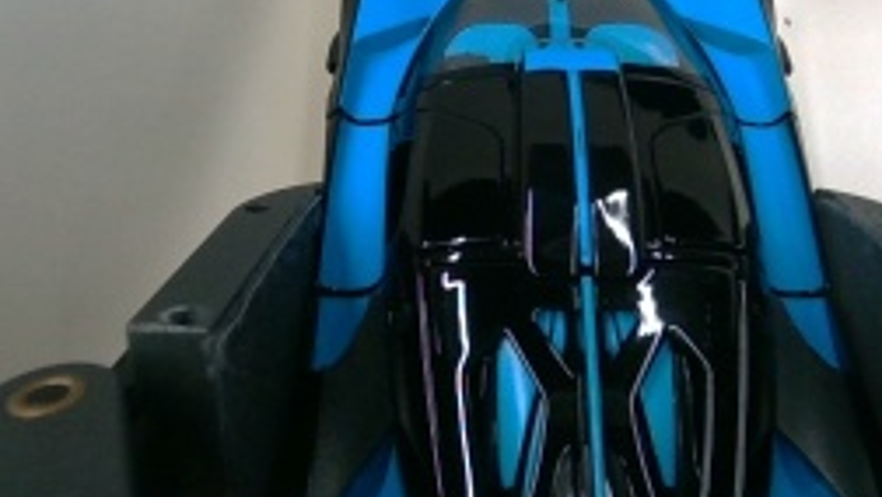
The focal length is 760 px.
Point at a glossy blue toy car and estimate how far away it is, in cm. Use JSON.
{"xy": [533, 341], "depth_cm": 7.8}
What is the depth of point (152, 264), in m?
0.203
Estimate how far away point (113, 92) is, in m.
0.215
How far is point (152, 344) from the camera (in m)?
0.065
